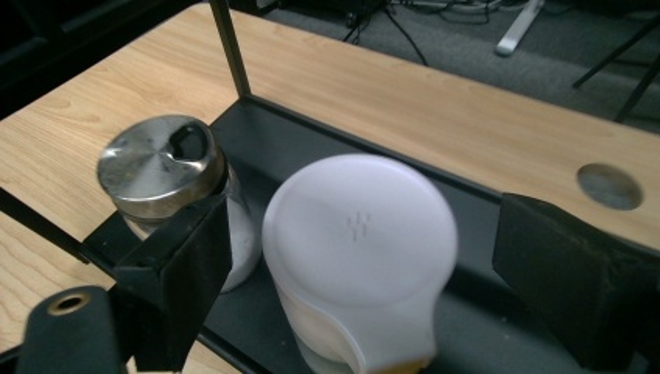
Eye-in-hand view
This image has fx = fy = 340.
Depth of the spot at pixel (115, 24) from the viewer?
Close to 0.207 m.
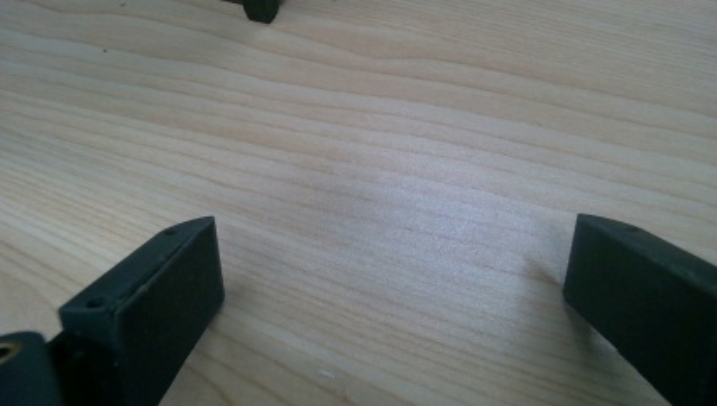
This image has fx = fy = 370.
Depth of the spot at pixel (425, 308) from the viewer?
Close to 0.095 m.
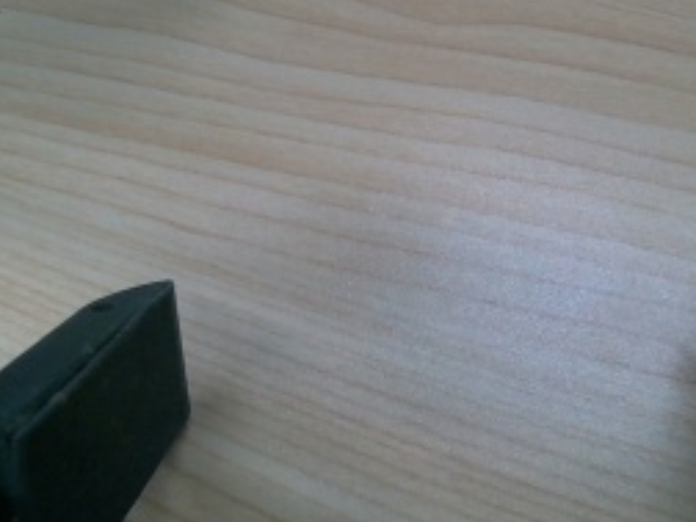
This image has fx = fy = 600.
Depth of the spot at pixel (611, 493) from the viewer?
Close to 0.087 m.
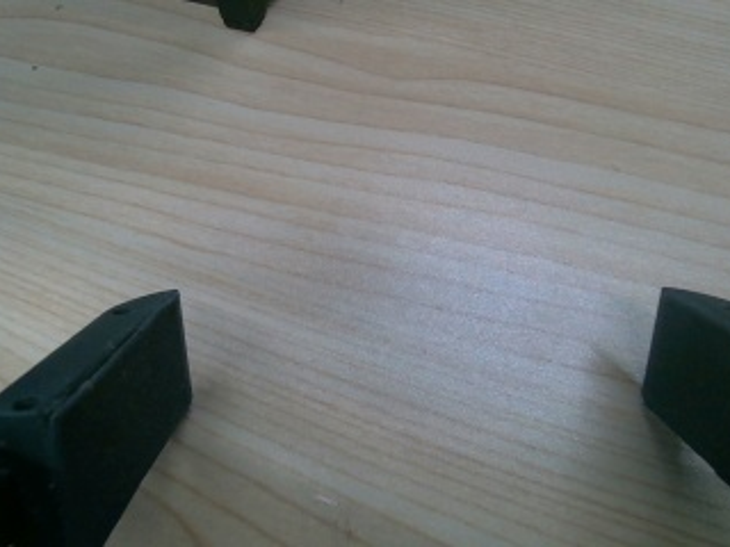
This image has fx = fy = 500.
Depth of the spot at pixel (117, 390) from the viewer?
Close to 0.063 m.
